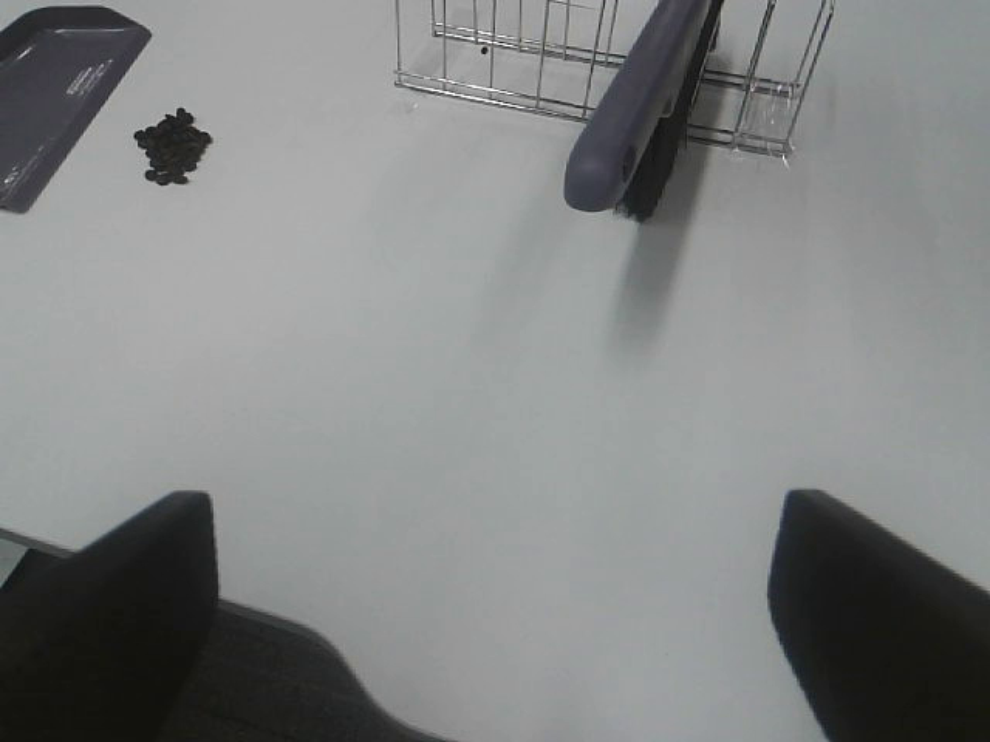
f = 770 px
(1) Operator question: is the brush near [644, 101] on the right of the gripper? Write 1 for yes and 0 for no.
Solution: 1
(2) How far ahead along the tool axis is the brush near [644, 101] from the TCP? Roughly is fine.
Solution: 28 centimetres.
